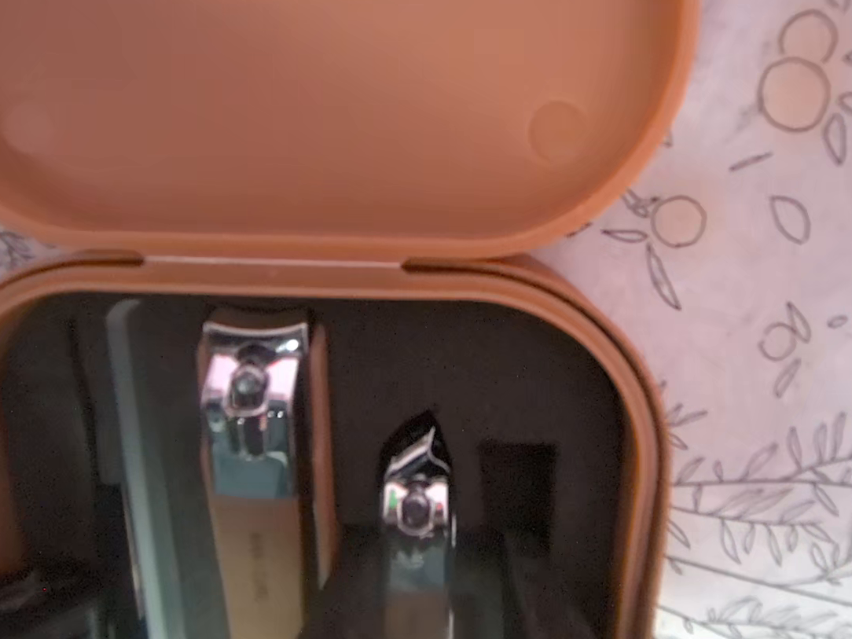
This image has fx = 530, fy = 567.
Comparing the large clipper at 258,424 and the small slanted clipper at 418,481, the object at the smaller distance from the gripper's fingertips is the small slanted clipper.
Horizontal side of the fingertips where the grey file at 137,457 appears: left
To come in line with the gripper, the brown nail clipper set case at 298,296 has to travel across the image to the right.
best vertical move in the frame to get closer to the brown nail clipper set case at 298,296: up
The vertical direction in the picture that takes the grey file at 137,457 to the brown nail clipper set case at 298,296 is up.
